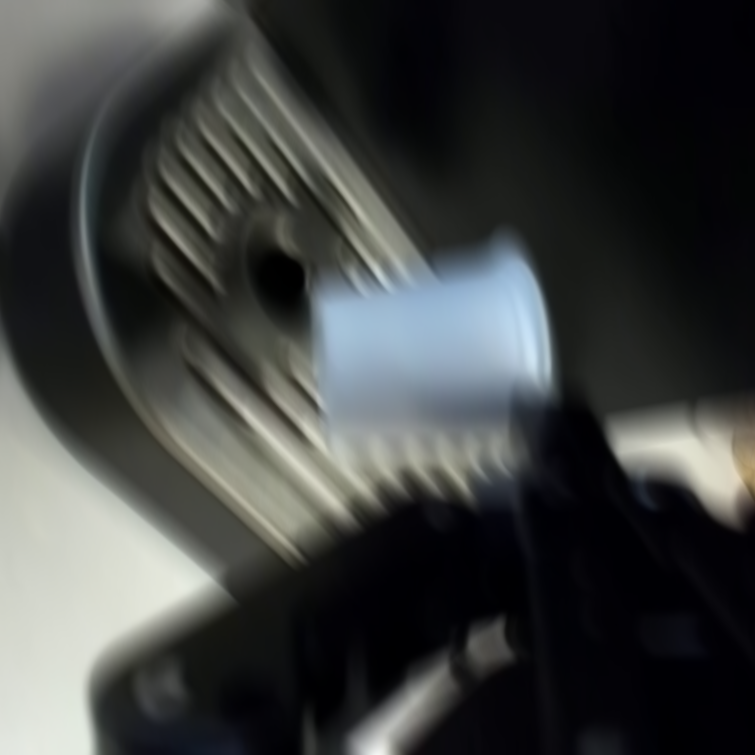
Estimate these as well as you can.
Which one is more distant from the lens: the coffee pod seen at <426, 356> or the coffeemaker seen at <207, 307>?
the coffeemaker
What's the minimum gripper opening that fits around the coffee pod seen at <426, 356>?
2.0 inches
